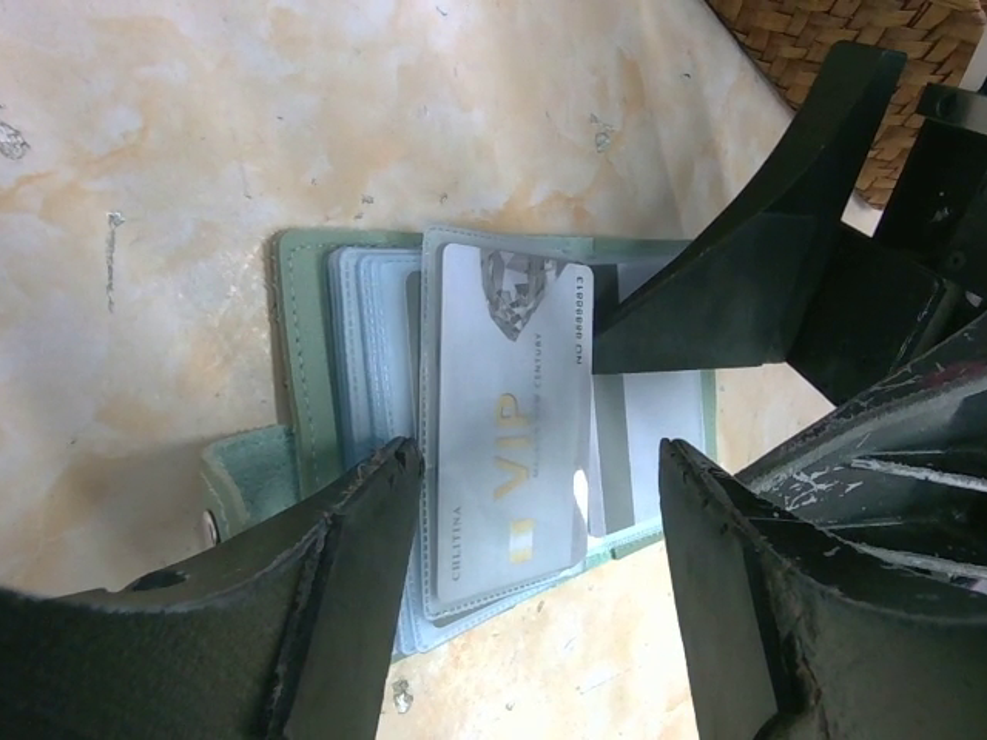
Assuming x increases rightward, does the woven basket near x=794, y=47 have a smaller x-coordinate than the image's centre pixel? No
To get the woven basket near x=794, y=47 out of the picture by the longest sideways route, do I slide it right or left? Left
